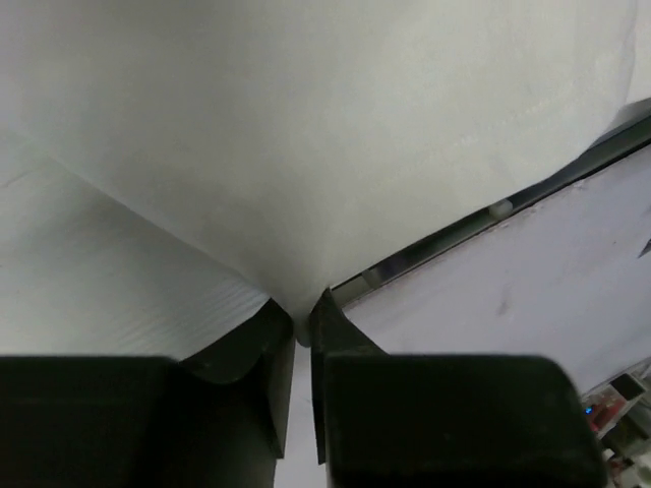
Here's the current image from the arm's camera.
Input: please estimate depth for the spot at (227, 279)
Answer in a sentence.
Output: Relative to the camera, the spot at (227, 279) sits at a depth of 12.8 cm.
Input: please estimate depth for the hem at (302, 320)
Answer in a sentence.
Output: Relative to the camera, the hem at (302, 320) sits at a depth of 14.0 cm.
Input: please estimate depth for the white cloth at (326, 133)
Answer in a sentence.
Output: Relative to the camera, the white cloth at (326, 133) sits at a depth of 10.4 cm.
